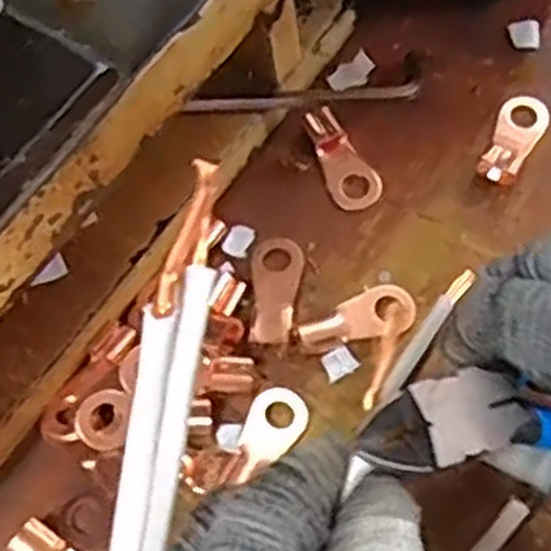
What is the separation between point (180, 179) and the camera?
32.7cm

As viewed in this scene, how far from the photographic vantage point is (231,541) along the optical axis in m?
0.177

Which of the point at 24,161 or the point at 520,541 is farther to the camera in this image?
the point at 520,541

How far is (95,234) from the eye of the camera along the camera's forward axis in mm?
323

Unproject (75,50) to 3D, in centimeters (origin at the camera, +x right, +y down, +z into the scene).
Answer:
(-5.4, -6.1, 26.1)

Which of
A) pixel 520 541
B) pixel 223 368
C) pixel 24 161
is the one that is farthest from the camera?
pixel 223 368

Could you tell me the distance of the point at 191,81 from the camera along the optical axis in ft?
0.952

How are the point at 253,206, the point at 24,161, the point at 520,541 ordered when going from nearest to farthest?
the point at 24,161 → the point at 520,541 → the point at 253,206

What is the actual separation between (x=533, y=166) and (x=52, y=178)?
174mm

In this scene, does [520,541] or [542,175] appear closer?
[520,541]

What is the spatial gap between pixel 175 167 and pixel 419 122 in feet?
0.311

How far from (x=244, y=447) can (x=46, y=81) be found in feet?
0.410

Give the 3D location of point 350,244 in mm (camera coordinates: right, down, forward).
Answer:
(27, -11, 331)

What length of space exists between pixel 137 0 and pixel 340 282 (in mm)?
114

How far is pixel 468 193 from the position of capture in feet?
1.098

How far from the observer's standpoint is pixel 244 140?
34.0 cm

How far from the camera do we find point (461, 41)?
36.1cm

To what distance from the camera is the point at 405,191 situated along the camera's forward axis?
13.28 inches

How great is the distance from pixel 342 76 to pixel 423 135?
0.042 metres

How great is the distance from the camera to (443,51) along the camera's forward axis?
361mm

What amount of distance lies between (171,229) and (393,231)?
7.9 cm

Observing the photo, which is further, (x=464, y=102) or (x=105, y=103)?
(x=464, y=102)

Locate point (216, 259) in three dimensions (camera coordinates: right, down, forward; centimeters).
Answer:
(-2.1, -0.6, 33.1)
